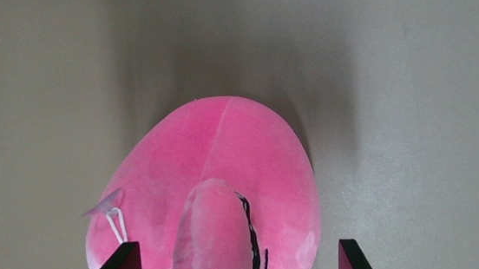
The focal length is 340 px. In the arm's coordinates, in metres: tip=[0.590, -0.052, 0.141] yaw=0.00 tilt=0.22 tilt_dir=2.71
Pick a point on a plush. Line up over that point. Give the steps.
Plush: pixel (213, 234)
Where the gripper would land: (240, 245)
Error right in the picture ≈ -0.003 m
Error up in the picture ≈ 0.015 m
Picture right, in the arm's axes = (cos(yaw), sin(yaw)) = (cos(0.00), sin(0.00)) = (1.000, 0.000)
Picture up, in the arm's axes = (-sin(yaw), cos(yaw)) = (0.000, 1.000)
Move = error right × picture right + error up × picture up = -0.003 × (1.000, 0.000) + 0.015 × (0.000, 1.000) = (-0.003, 0.015) m
Goal = tip + move = (0.590, -0.052) + (-0.003, 0.015) = (0.587, -0.037) m
Length of the move = √((-0.003)² + 0.015²) = 0.015 m
Lined up to begin with (within 0.02 m)? 0.015 < 0.02, so yes
